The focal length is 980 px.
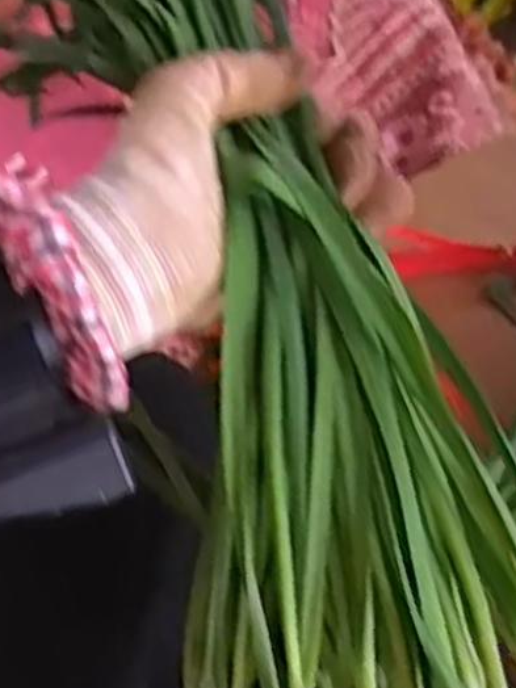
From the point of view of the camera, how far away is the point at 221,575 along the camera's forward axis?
0.375 m

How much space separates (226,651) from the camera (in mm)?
372

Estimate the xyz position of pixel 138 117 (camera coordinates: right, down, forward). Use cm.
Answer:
(-4.4, -8.1, 37.0)

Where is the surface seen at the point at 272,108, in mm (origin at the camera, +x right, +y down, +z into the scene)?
(5, -90, 401)

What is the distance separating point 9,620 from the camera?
56.8 centimetres

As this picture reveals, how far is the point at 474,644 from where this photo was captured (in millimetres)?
346

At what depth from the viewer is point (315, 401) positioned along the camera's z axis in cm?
36.1

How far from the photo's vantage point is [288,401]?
36.3 cm

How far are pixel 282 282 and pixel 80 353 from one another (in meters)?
0.082

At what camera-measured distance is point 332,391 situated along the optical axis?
14.20 inches

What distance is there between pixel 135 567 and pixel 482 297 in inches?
13.51

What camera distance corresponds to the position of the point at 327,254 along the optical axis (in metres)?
0.367

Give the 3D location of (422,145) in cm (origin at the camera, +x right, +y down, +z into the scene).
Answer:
(14.6, -17.4, 92.3)

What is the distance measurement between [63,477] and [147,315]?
0.213 ft

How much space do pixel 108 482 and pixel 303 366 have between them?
8.3 centimetres

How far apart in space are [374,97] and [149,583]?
555 millimetres

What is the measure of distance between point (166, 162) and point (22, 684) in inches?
13.75

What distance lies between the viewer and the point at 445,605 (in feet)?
1.142
